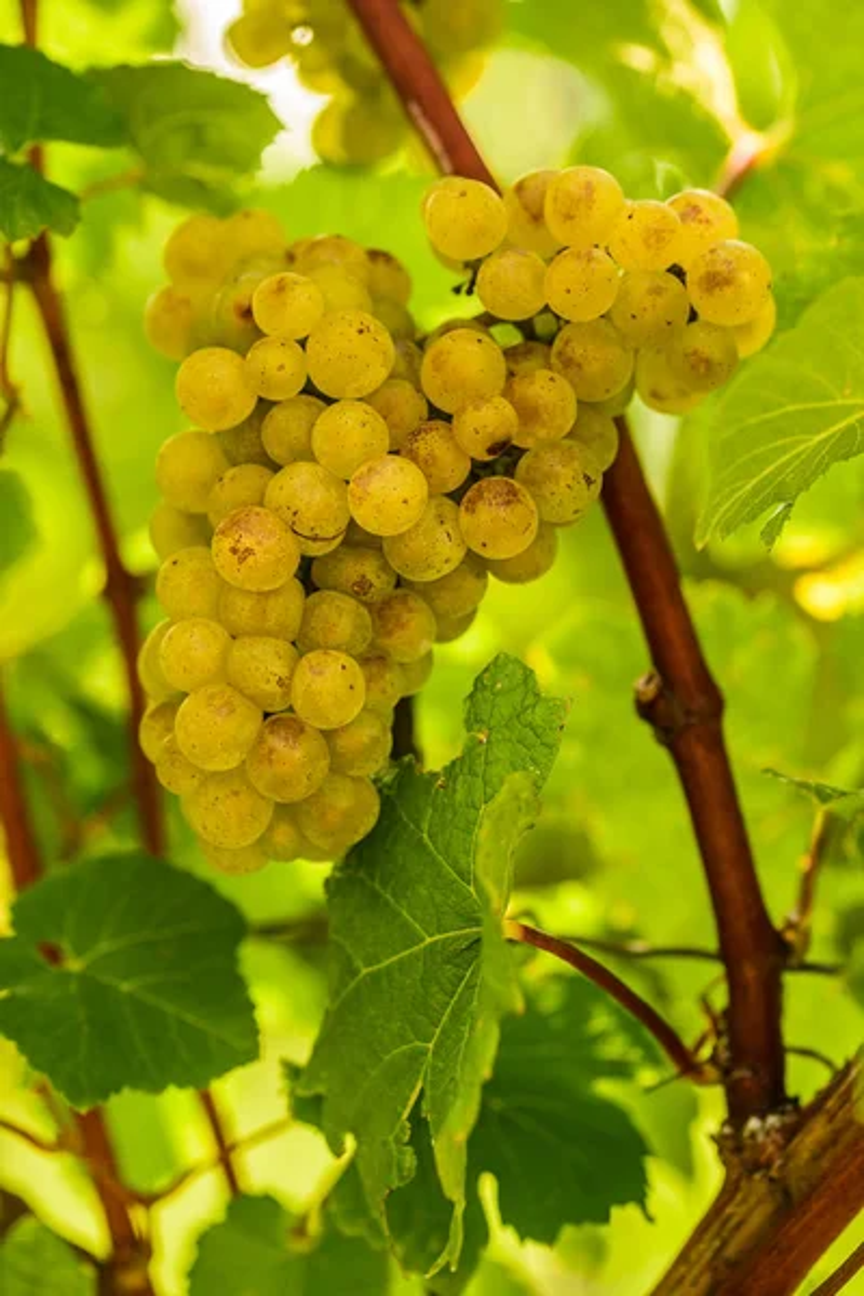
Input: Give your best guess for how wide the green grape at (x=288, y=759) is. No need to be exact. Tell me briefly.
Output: Close to 14 mm.
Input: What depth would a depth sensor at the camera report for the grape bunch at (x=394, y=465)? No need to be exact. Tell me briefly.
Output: Roughly 366 mm.
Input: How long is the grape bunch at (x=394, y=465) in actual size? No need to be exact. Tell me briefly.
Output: Roughly 125 mm.
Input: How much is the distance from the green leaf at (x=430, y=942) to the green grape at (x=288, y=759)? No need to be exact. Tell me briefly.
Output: Somewhere around 43 mm.
